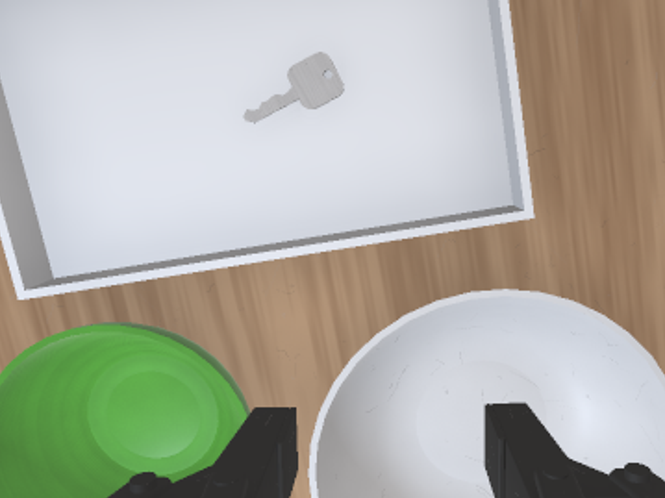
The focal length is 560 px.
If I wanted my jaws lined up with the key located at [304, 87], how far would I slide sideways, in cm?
Best guess: 3.8cm to the left.

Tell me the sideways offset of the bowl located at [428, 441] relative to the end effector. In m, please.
About 0.020m to the right, I think.

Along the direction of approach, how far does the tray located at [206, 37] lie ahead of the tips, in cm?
About 13.1cm, forward only.

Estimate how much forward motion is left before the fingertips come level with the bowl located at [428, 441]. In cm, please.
It's 13.9cm.

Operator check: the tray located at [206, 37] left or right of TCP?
Left, no doubt.

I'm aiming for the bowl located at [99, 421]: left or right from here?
Looks like left.

